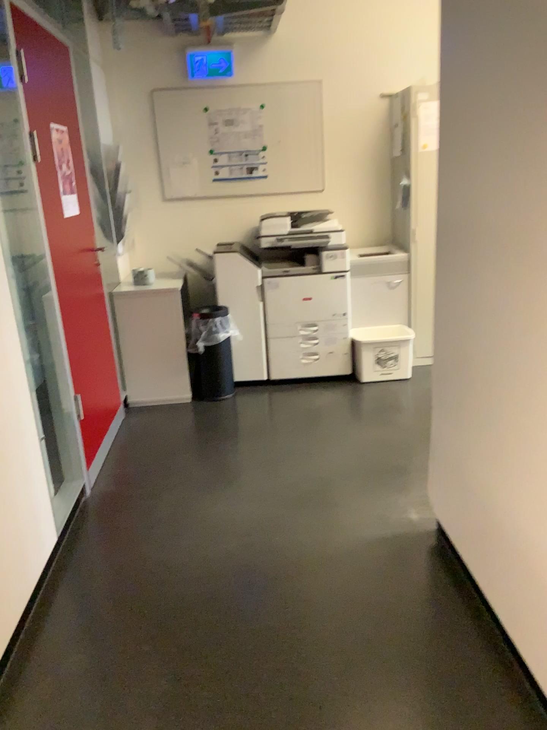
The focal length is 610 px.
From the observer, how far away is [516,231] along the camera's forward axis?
151 centimetres

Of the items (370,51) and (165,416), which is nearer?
(165,416)

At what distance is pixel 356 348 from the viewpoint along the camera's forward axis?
13.6 feet

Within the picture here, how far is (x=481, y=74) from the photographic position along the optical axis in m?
1.63

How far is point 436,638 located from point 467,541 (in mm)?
337

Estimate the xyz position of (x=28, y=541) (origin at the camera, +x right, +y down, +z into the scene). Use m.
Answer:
(-0.81, 0.61, 2.02)

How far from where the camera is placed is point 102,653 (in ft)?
6.23

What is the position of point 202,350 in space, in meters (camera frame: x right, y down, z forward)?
(-0.45, -0.04, 3.91)

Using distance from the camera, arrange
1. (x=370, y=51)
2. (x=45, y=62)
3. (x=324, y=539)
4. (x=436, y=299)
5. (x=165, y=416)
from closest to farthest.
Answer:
(x=436, y=299), (x=324, y=539), (x=45, y=62), (x=165, y=416), (x=370, y=51)

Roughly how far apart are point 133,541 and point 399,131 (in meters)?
3.45

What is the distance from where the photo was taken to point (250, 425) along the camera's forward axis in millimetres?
3590

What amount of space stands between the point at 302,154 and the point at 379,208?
72 centimetres

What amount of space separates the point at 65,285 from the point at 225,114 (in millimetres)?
2156

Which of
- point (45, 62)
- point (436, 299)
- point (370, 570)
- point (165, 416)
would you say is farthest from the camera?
point (165, 416)

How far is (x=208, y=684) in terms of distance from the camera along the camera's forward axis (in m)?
1.75

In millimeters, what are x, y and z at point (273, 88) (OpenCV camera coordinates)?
(9, -1923, 4340)

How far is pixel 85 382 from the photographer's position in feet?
9.65

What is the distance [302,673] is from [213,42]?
402 centimetres

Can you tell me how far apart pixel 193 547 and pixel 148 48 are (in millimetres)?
3450

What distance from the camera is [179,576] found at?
7.36ft

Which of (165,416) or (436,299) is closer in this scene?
(436,299)

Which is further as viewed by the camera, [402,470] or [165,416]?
[165,416]

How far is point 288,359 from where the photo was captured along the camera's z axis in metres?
4.20
